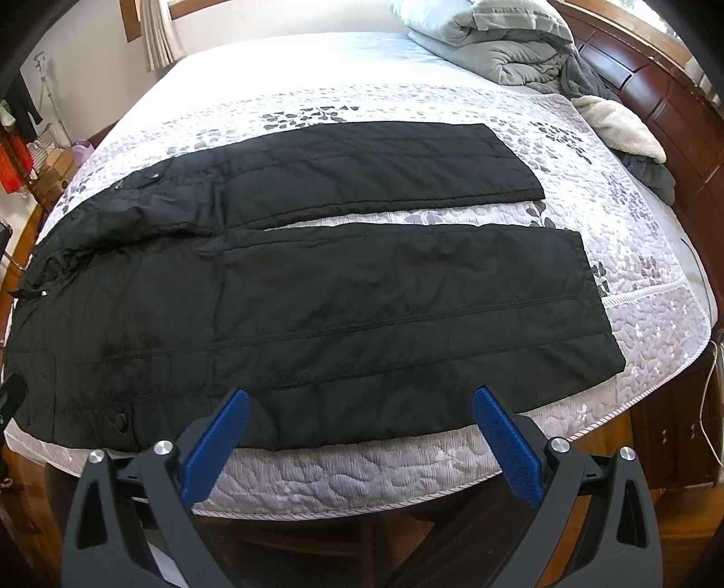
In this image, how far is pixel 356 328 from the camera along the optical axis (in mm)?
220

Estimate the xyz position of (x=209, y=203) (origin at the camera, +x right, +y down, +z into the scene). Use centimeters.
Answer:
(-17.7, -11.9, 27.0)

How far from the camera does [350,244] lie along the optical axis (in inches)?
9.92

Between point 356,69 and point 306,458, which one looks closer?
point 306,458

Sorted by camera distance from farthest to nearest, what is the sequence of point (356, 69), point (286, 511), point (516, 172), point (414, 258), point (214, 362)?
point (356, 69), point (516, 172), point (414, 258), point (214, 362), point (286, 511)

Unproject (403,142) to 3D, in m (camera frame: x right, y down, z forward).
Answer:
(0.056, -0.226, 0.333)

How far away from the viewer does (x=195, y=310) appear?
0.22 metres

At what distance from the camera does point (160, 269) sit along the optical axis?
0.23 m

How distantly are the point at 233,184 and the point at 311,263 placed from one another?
0.547 ft

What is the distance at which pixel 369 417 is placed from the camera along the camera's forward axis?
19.3cm

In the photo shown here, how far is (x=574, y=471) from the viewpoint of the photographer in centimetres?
5.1

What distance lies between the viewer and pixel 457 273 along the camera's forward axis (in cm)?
24.3

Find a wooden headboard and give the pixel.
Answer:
(656, 91)

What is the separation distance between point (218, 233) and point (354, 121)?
0.31m

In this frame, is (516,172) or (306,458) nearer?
(306,458)

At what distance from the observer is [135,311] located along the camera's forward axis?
20.9 cm

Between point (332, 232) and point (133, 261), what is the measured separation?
9.17 inches

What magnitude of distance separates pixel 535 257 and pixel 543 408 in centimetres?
15.5
